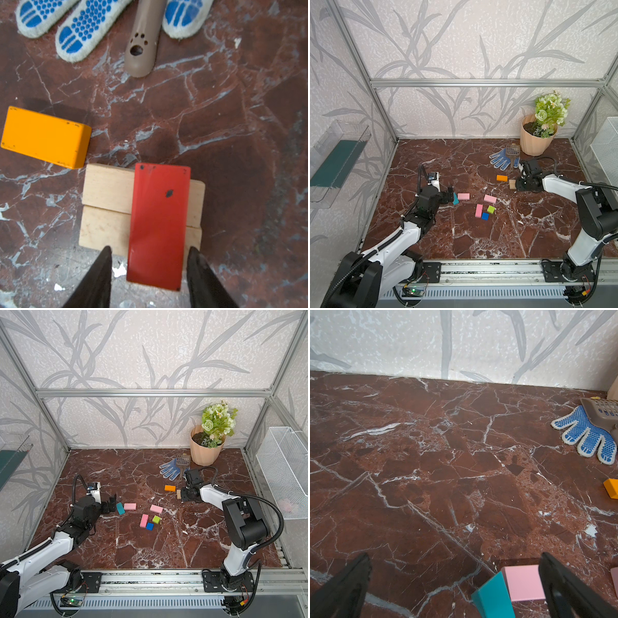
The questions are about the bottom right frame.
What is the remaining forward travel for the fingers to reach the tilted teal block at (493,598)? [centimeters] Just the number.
3.0

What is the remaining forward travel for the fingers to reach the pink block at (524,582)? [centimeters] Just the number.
5.0

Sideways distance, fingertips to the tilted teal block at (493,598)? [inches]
1.5 to the right

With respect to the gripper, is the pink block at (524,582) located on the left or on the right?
right

